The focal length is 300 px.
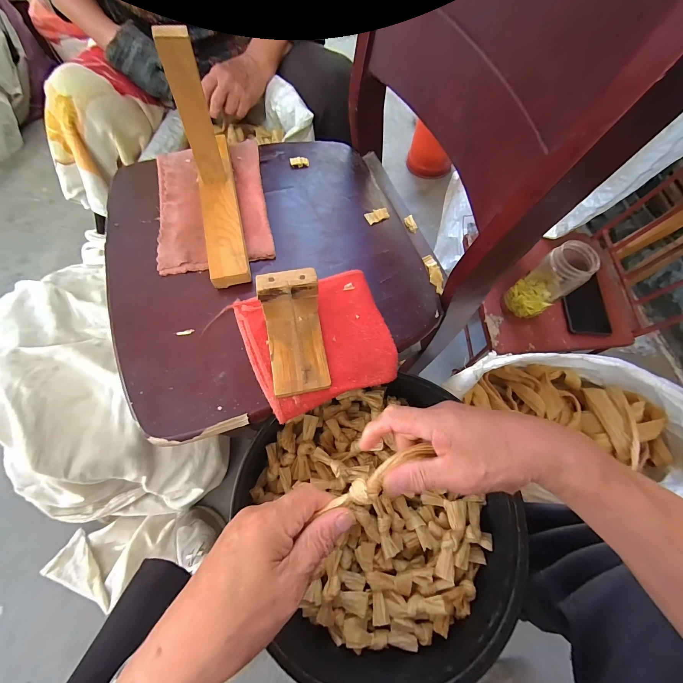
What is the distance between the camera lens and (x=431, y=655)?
324 mm

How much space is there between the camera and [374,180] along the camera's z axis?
484 millimetres

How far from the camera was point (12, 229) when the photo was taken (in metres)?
0.976

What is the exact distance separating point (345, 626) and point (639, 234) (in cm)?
84.4

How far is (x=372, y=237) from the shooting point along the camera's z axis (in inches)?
17.07

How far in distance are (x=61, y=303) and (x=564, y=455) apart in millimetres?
766

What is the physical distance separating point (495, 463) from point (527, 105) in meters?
0.279

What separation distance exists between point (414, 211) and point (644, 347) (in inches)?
30.29

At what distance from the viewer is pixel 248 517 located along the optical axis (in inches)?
8.13

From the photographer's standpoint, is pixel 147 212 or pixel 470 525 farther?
pixel 147 212

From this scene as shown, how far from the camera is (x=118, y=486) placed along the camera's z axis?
61.9 centimetres

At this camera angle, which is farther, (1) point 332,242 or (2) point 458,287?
(1) point 332,242

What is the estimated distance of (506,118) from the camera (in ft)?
0.855

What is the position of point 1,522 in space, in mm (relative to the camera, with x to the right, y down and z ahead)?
(-688, 366, 610)

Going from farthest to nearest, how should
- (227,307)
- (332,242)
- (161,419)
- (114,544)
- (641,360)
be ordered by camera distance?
(641,360) → (114,544) → (332,242) → (227,307) → (161,419)

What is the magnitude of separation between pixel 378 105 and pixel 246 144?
21.6cm

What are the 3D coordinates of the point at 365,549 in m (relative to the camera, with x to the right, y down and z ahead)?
(0.029, 0.260, 0.377)

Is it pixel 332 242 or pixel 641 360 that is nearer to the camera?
pixel 332 242

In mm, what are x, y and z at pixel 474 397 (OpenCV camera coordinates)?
(250, 105, 566)

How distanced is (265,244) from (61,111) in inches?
17.25

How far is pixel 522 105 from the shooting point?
0.244m

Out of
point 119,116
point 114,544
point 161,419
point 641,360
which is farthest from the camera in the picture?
point 641,360

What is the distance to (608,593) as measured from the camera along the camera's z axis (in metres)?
0.282
